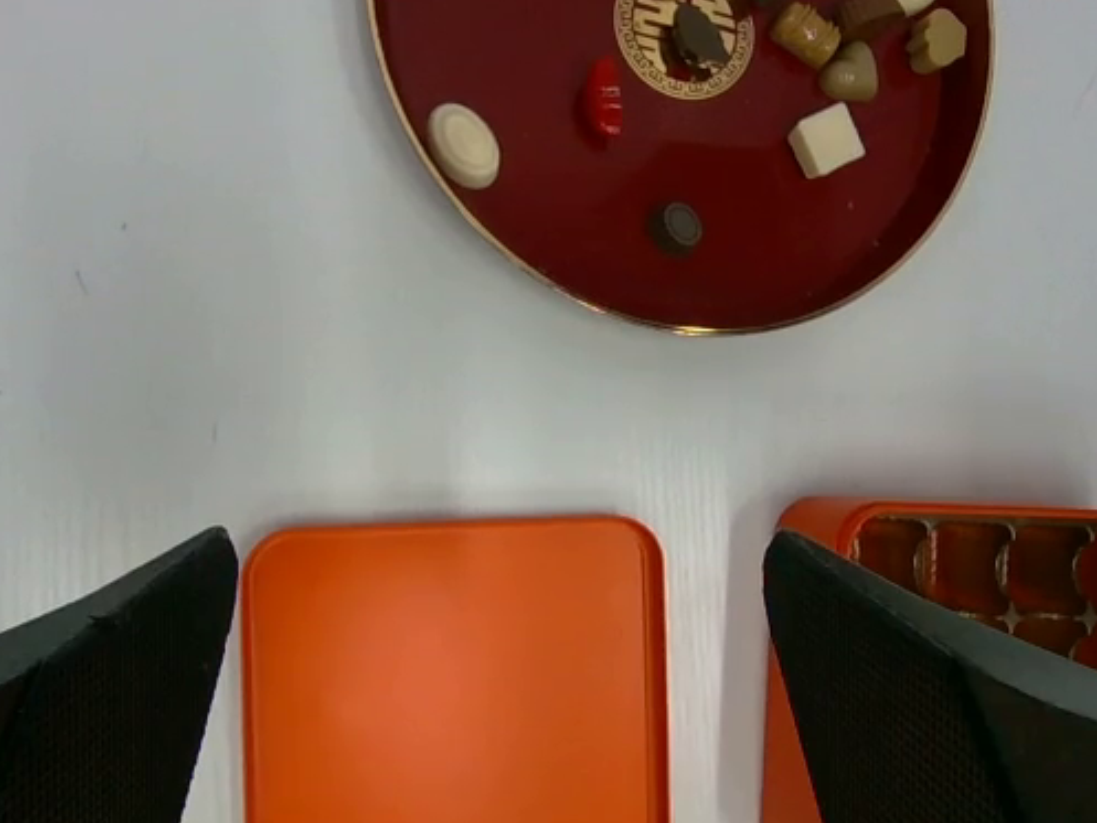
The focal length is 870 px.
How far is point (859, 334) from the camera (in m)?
0.427
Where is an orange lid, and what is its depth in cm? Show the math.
Position in the image: (455, 680)
Edges: (245, 748), (664, 737)
Size in the image = √((664 - 245)² + (748 - 737)²) = 419 px
Physical size ≈ 18.6 cm
Distance from the camera = focal length × physical size / size in the image = 870 × 18.6 / 419 = 38.6 cm
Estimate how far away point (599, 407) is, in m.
0.399
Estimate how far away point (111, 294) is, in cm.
35.5
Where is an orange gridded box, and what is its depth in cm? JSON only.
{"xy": [1087, 585], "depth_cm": 39.9}
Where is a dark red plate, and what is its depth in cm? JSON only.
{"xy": [495, 7], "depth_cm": 38.7}
